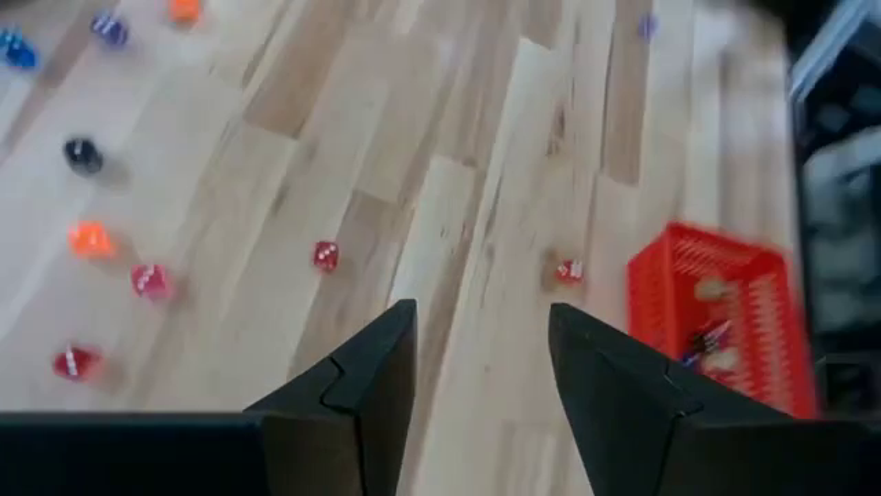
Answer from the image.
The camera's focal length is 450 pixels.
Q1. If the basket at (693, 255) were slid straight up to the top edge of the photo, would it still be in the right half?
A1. Yes.

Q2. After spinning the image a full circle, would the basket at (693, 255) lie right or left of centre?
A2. Right.

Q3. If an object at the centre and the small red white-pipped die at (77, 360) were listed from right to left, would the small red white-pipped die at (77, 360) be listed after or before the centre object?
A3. After.

